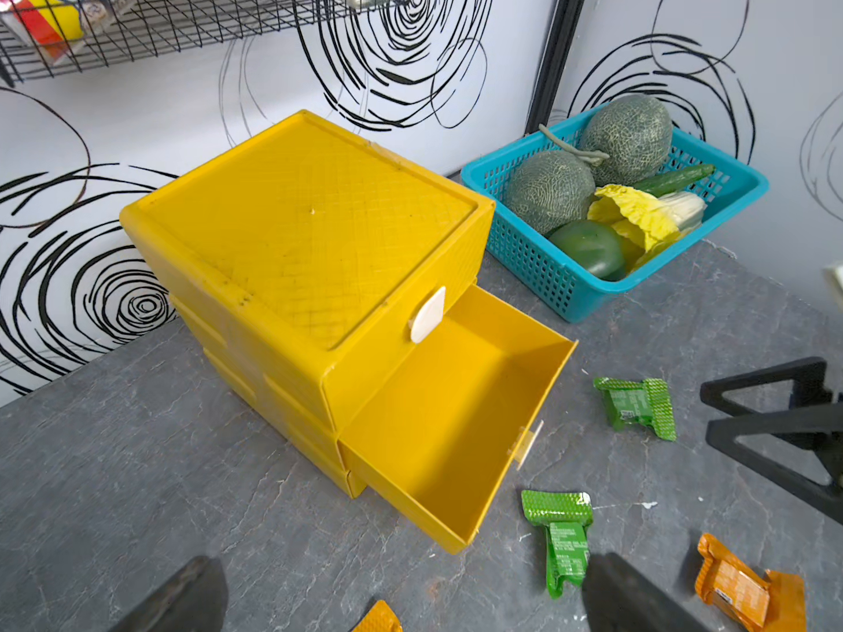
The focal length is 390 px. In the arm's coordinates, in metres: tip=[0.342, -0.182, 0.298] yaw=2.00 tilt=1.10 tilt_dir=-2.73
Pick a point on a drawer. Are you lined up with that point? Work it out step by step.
Drawer: at (431, 439)
Going straight down, the gripper lands at: (391, 628)
Error right in the image ≈ 0.032 m
Error up in the image ≈ 0.126 m
Image right, in the arm's axes = (cos(yaw), sin(yaw)) = (cos(2.00), sin(2.00)) = (-0.416, 0.909)
Image up, in the arm's axes = (-sin(yaw), cos(yaw)) = (-0.909, -0.416)
Move = error right × image right + error up × image up = 0.032 × (-0.416, 0.909) + 0.126 × (-0.909, -0.416) = (-0.128, -0.023) m
Target = tip + move = (0.342, -0.182) + (-0.128, -0.023) = (0.214, -0.205) m
Length of the move = √((-0.128)² + (-0.023)²) = 0.130 m
Lined up (within 0.02 m)? 0.130 ≥ 0.02, so no
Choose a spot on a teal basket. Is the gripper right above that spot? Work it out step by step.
Teal basket: at (574, 292)
Going straight down, the gripper lands at: (391, 628)
Error right in the image ≈ 0.211 m
Error up in the image ≈ 0.308 m
Image right, in the arm's axes = (cos(yaw), sin(yaw)) = (cos(2.00), sin(2.00)) = (-0.416, 0.909)
Image up, in the arm's axes = (-sin(yaw), cos(yaw)) = (-0.909, -0.416)
Move = error right × image right + error up × image up = 0.211 × (-0.416, 0.909) + 0.308 × (-0.909, -0.416) = (-0.368, 0.064) m
Target = tip + move = (0.342, -0.182) + (-0.368, 0.064) = (-0.026, -0.118) m
Length of the move = √((-0.368)² + 0.064²) = 0.374 m
Lined up (within 0.02 m)? 0.374 ≥ 0.02, so no
